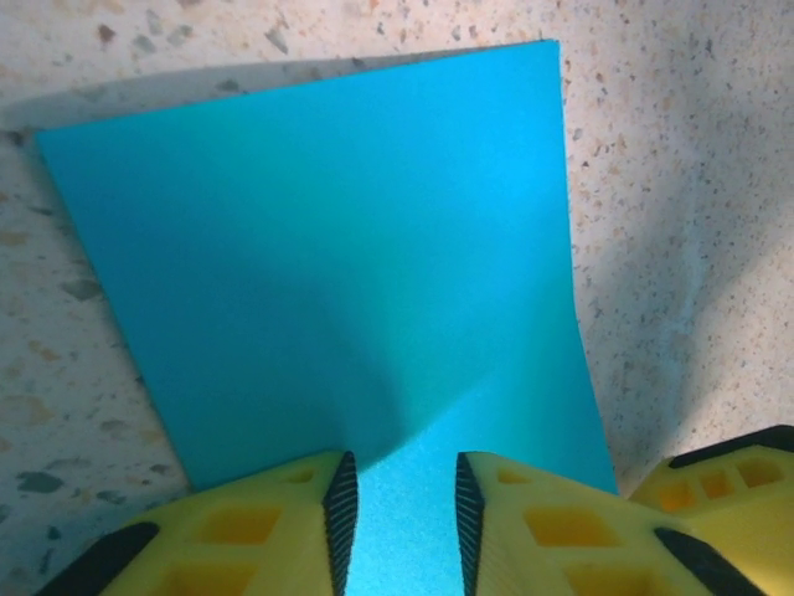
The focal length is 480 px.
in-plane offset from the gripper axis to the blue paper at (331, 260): Left 0.5 inches and up 1.6 inches.
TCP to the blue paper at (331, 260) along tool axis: 0.3 inches.
